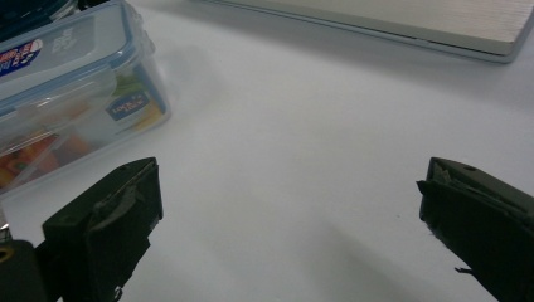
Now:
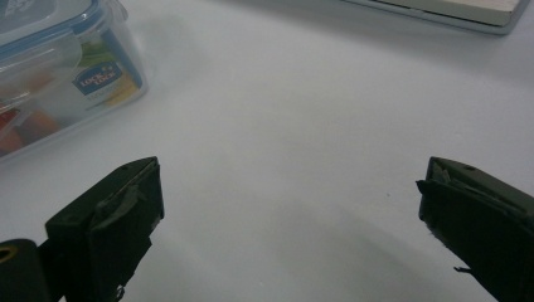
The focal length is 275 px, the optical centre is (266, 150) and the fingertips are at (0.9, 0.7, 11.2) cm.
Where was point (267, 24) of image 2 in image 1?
[282, 53]
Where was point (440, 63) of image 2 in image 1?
[446, 90]
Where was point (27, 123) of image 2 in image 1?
[63, 147]
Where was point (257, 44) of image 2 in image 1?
[273, 72]
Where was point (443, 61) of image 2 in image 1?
[450, 87]
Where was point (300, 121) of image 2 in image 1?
[312, 142]
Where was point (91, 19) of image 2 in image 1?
[126, 55]
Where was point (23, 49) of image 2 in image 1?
[67, 83]
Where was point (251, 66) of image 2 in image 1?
[267, 92]
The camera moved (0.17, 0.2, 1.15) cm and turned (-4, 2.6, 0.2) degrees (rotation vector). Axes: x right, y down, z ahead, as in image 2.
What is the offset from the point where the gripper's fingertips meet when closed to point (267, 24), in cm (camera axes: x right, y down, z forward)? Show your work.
In image 1: (282, 53)
Lens distortion: small
Without the rotation = (282, 53) rotated by (4, -2.6, -0.2) degrees = (269, 31)
Disparity in y = 31 - 24 = 7 px, too small to triangulate
Depth ≈ 24.1 cm
Right of the camera = (x - centre x) × depth / focal length = (267 - 266) × 24.1 / 275 = 0.1 cm
Down from the camera = (y - centre y) × depth / focal length = (24 - 150) × 24.1 / 275 = -11.0 cm
From the fingertips = (right, down, depth) - fingertips = (0.1, -11.0, 24.1) - (0.9, 0.7, 11.2) = (-0.8, -11.7, 12.9) cm
Between the fingers? no
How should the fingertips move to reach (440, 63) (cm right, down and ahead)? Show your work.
In image 1: (446, 90)
Lens distortion: small
Without the rotation = (446, 90) rotated by (4, -2.6, -0.2) degrees = (431, 71)
Disparity in x = 431 - 440 = -9 px, too small to triangulate
Depth ≈ 17.9 cm
Right of the camera = (x - centre x) × depth / focal length = (440 - 266) × 17.9 / 275 = 11.3 cm
Down from the camera = (y - centre y) × depth / focal length = (63 - 150) × 17.9 / 275 = -5.7 cm
From the fingertips = (right, down, depth) - fingertips = (11.3, -5.7, 17.9) - (0.9, 0.7, 11.2) = (10.4, -6.4, 6.7) cm
Between the fingers? no
